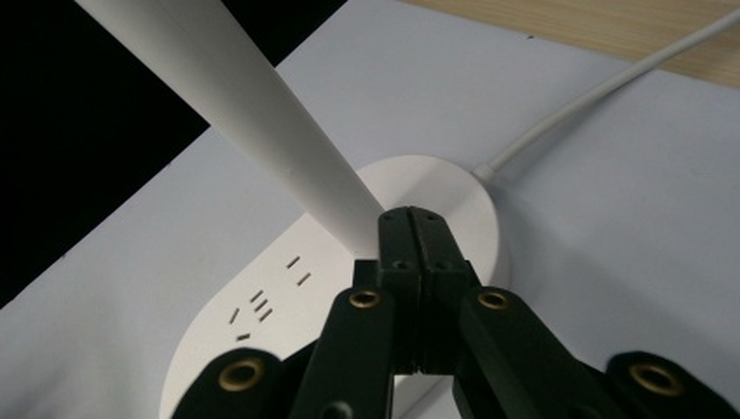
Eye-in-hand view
Query: Tell me if the stem located at (236, 96) is beyond 1.5 inches from the camera. Write 1 for yes and 0 for no.
Result: 1
Query: ok so pixel (601, 116) and pixel (173, 187), which one is further away from the camera in this shot
Result: Looks like pixel (173, 187).
Query: How far into the scene is pixel (472, 157), counting from the camera?
Result: Looks like 8.4 inches.
Query: pixel (609, 79) vs pixel (658, 184), which is further away
Result: Pixel (609, 79) is the farther one.
Query: Does the camera see pixel (616, 177) from a shorter distance than pixel (438, 82)? Write 1 for yes and 0 for no.
Result: 1
Query: Say how far the stem located at (236, 96) is from pixel (609, 79).
Result: Straight line: 7.5 inches.
